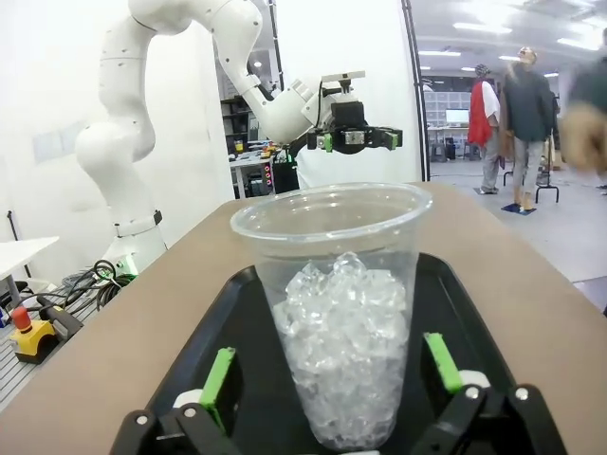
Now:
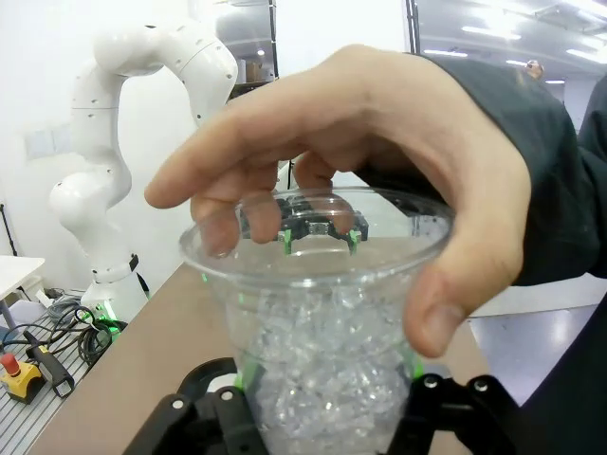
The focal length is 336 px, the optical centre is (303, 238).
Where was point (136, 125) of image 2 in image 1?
hidden
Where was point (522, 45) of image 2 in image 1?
[513, 38]
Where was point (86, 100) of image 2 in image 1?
[117, 50]
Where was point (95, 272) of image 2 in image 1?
[117, 225]
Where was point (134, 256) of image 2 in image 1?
[157, 212]
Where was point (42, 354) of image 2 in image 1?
[56, 313]
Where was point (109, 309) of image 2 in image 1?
[131, 264]
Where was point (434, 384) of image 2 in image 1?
on the gripper
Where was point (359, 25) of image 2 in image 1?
[357, 18]
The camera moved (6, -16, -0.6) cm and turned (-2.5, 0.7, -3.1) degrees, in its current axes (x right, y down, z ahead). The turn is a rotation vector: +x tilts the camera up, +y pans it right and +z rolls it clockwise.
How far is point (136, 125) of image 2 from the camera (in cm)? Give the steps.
Match in image 1: hidden, so can't triangulate
Estimated depth: about 156.3 cm
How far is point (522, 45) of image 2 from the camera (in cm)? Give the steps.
Match in image 1: (513, 38)
Lens distortion: too large to triangulate
Estimated depth: about 357.6 cm
